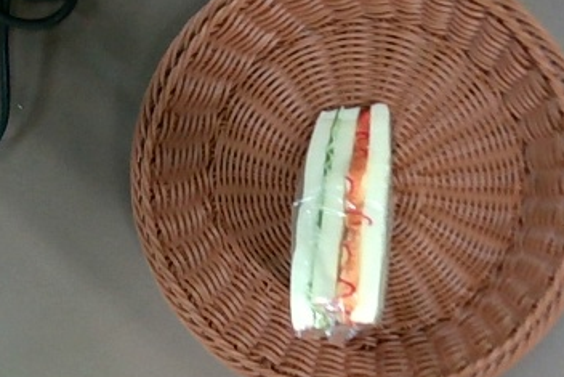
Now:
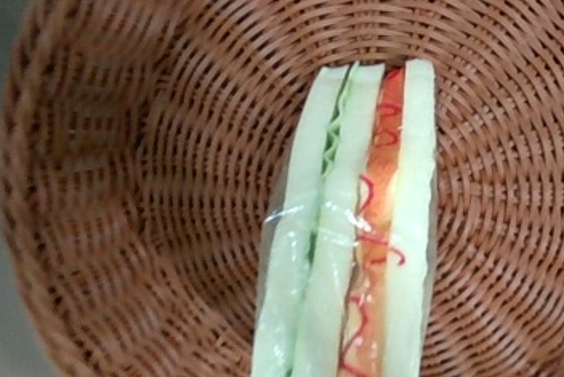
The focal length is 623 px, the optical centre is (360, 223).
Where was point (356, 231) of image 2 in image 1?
[344, 208]
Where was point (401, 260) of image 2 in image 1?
[369, 222]
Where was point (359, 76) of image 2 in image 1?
[344, 115]
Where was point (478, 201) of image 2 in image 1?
[424, 187]
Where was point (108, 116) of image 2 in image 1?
[192, 149]
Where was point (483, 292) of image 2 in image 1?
[433, 245]
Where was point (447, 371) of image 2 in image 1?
[416, 298]
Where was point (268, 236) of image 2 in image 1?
[295, 214]
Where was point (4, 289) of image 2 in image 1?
[125, 265]
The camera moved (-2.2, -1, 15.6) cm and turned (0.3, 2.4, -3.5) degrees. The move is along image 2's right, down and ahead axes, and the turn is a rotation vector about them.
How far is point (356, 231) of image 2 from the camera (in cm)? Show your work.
In image 1: (344, 208)
Lens distortion: small
With the camera's turn undone = (344, 208) rotated by (-0.3, -2.4, 3.5) degrees = (319, 209)
Shift in x = 319 − 356 = -37 px
Pixels from centre = 319 − 360 = -41 px
Depth = (focal length × move right − pixels from centre × move ahead) / shift = (623 × (-2.2) − (-41) × 15.6) / (-37) = (-1370.6 − (-639.6)) / (-37) = -731 / (-37) = 19.8 cm
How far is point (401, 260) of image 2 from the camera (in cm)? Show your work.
In image 1: (369, 222)
Lens distortion: small
With the camera's turn undone = (369, 222) rotated by (-0.3, -2.4, 3.5) degrees = (343, 225)
Shift in x = 343 − 401 = -58 px
Pixels from centre = 343 − 360 = -17 px
Depth = (focal length × move right − pixels from centre × move ahead) / shift = (623 × (-2.2) − (-17) × 15.6) / (-58) = (-1370.6 − (-265.2)) / (-58) = -1105.4 / (-58) = 19.1 cm
